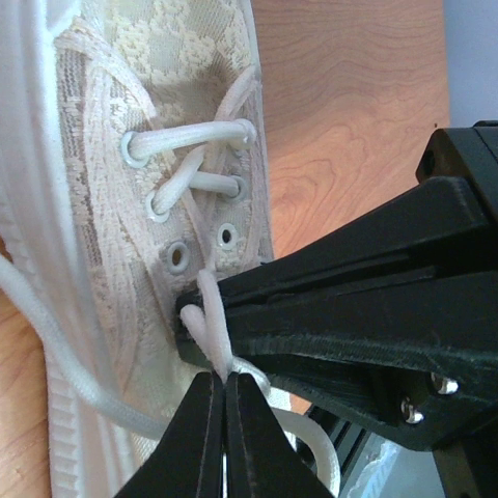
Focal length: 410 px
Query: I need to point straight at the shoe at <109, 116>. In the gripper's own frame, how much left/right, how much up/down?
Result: Aligning the claw with the shoe at <109, 116> in gripper coordinates takes 2.7 cm to the left and 6.0 cm up.
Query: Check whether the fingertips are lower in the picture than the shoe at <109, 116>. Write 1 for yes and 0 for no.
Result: 1.
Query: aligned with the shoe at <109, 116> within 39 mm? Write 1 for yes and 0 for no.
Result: 0
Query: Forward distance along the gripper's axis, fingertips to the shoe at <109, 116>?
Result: Counting only the direction the gripper points, the shoe at <109, 116> is ahead of the jaw tips by 2.5 cm.
